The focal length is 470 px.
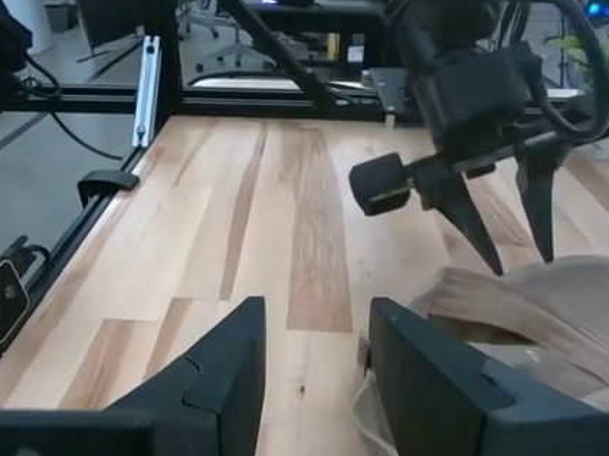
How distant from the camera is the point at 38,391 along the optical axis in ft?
0.900

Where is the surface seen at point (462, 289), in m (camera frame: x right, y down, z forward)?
(0.102, 0.040, 0.310)

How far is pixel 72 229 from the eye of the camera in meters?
0.415

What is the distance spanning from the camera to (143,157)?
54.7 centimetres

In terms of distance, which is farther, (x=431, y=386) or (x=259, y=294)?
(x=259, y=294)

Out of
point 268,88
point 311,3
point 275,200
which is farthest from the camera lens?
point 311,3

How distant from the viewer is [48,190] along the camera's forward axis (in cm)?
218.4

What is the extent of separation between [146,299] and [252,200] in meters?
0.167

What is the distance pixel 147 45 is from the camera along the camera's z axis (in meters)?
0.600

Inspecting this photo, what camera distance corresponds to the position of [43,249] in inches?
14.60

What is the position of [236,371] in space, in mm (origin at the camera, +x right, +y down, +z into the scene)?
(-10, 21, 68)

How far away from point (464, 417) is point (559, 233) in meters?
0.438

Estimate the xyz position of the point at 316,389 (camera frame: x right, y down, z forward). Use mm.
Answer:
(6, 100, 289)

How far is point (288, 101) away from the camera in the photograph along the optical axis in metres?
0.667

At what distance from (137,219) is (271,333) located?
19.3 centimetres

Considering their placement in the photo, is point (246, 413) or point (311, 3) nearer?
point (246, 413)

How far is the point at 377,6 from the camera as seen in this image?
1120mm

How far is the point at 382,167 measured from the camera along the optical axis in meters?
0.336

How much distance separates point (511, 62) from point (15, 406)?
0.355 metres

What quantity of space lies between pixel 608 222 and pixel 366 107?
325 millimetres

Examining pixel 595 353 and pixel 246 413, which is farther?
pixel 595 353

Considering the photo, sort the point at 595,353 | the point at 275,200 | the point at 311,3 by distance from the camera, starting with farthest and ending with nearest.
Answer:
1. the point at 311,3
2. the point at 275,200
3. the point at 595,353

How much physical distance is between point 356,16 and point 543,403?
1.165 m
